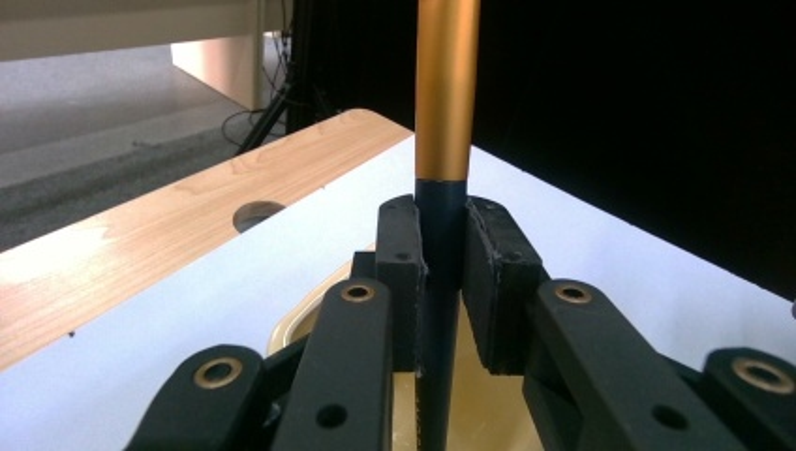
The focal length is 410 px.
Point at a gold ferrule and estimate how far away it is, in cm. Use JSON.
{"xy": [455, 89], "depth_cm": 9.2}
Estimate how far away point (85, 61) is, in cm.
174.7
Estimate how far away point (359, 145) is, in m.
0.457
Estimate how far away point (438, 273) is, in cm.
10.5
